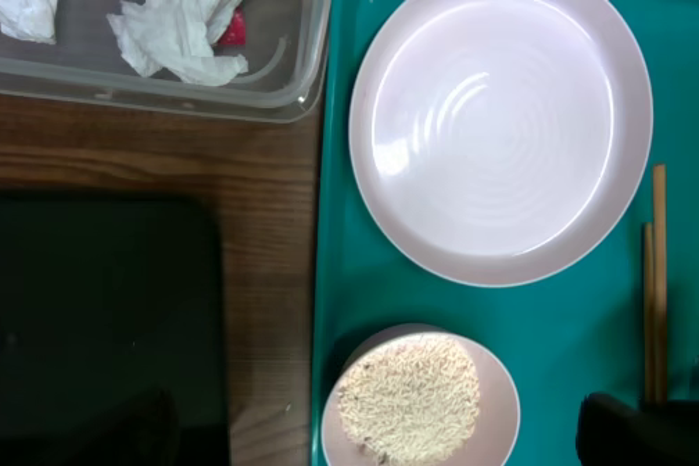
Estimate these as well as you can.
Would the gripper be moving toward the plate @ (502, 132) if it shifted to the right? Write 1 for yes and 0 for no.
1

The rice bowl @ (413, 408) remains still. In the picture, must the plate @ (502, 132) travel down or up to get to it?
down

Horizontally, is the rice bowl @ (413, 408) to the left or right of the gripper in the frame?
right

Will moving the gripper forward by 21 cm overshoot the rice bowl @ (413, 408) at the fingertips? Write 1 for yes and 0 for no.
1

